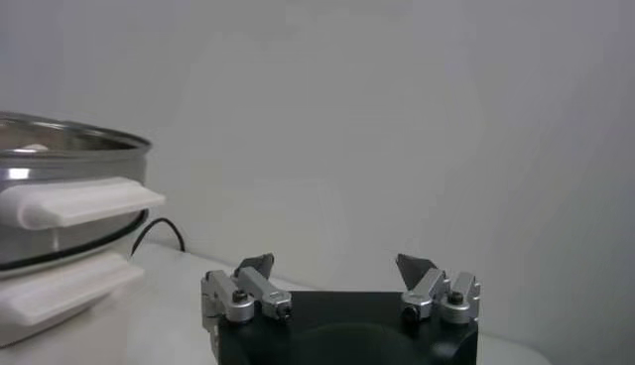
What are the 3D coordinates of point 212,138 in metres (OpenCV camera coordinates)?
(-0.193, -0.081, 0.577)

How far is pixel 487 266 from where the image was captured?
49.4 cm

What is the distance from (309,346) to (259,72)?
498 millimetres

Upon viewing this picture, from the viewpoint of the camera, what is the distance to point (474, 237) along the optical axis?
493mm

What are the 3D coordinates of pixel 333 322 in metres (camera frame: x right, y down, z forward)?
(0.005, 0.060, 0.140)

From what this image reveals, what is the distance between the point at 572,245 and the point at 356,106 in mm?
376

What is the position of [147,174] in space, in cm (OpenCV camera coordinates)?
(-33.1, -1.9, 61.6)

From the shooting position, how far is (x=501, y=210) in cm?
48.0

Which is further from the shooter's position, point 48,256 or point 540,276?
point 540,276

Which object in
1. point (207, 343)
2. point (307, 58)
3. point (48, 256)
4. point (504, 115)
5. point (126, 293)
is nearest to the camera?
point (48, 256)

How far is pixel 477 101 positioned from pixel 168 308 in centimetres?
51.8

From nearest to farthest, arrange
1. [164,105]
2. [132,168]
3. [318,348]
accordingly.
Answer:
[318,348] < [132,168] < [164,105]

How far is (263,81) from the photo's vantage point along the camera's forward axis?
1.786 ft

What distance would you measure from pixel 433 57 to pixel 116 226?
453mm

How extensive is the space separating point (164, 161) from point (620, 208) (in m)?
0.727

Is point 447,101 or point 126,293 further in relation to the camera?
point 447,101

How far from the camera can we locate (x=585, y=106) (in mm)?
438

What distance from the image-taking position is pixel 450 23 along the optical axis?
0.466m

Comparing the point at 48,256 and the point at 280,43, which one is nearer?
the point at 48,256

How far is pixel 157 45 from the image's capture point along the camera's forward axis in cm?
57.7

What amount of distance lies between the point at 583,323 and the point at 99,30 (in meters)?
0.946

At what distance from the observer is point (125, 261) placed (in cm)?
25.6

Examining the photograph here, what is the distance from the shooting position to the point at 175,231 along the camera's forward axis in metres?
0.600
